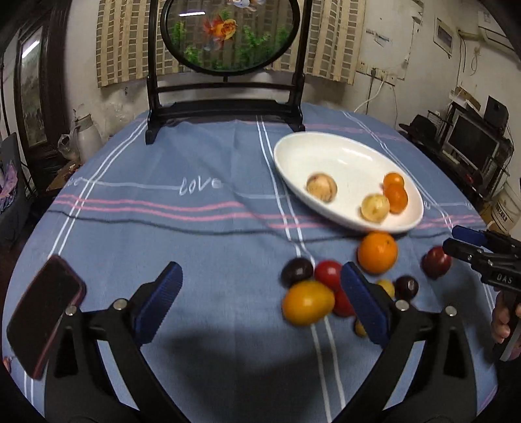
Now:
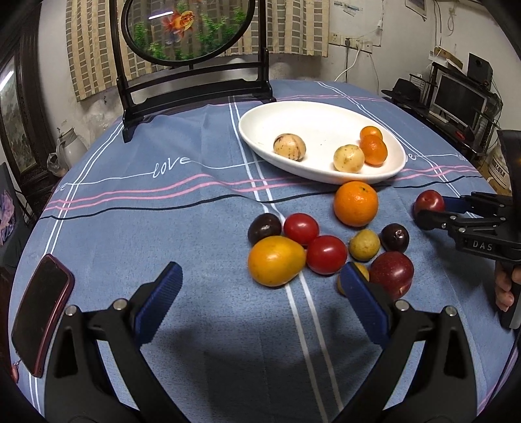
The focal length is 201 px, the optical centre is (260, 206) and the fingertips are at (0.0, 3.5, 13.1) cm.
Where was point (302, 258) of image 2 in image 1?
[332, 304]
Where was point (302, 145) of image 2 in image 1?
[335, 188]
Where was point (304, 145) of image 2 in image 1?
[336, 188]
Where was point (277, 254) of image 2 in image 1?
[312, 301]
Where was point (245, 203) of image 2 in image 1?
[277, 242]
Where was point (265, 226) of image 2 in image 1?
[300, 270]
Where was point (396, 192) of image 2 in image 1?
[411, 241]
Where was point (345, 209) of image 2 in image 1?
[369, 259]
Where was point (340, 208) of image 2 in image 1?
[365, 258]
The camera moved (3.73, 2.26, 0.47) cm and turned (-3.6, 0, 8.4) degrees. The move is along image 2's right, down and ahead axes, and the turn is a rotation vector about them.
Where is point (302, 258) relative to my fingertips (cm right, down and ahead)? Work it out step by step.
Same point in image 1: (332, 304)
Lens distortion: too large to triangulate
Depth by eye ≈ 13.7 cm
Right of the camera ≈ 3.0 cm
Down from the camera ≈ 3.7 cm
From the fingertips = (right, down, depth) − fingertips = (3.0, 3.7, 13.7) − (0.0, 3.5, 13.1) = (3.0, 0.2, 0.6) cm
Would the fingertips close on that exact spot? maybe
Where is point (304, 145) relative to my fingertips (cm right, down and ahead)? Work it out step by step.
Same point in image 1: (336, 188)
Lens distortion: too large to triangulate
Depth by eye ≈ 23.6 cm
Right of the camera ≈ 5.5 cm
Down from the camera ≈ -7.6 cm
From the fingertips = (right, down, depth) − fingertips = (5.5, -7.6, 23.6) − (0.0, 3.5, 13.1) = (5.5, -11.1, 10.5) cm
Would the fingertips close on that exact spot? no
